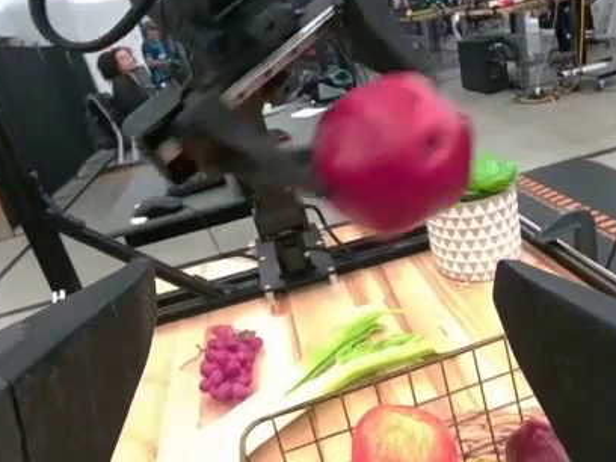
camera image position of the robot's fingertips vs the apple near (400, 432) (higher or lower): higher
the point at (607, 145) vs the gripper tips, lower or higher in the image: higher
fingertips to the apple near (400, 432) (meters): 0.067 right, 0.214 down and 0.159 forward
